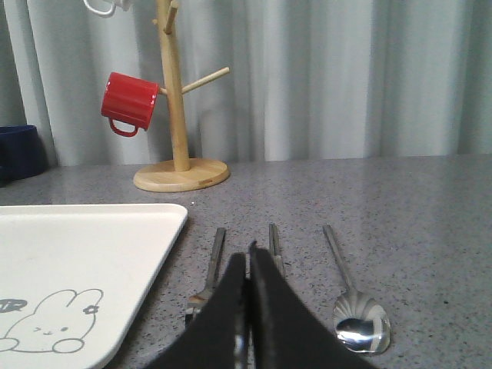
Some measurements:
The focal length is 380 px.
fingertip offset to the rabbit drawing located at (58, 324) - 13.7 centimetres to the left, 12.6 centimetres down, 12.0 centimetres forward
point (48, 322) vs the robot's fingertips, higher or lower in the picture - lower
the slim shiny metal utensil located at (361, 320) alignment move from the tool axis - 7.5 centimetres to the right, 10.9 centimetres down
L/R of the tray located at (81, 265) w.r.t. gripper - left
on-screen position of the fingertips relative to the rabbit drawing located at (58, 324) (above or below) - above
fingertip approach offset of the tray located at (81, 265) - 20.3 centimetres
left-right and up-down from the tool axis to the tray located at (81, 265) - 15.5 centimetres to the left, 13.2 centimetres down
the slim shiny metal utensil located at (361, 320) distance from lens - 25.5 centimetres
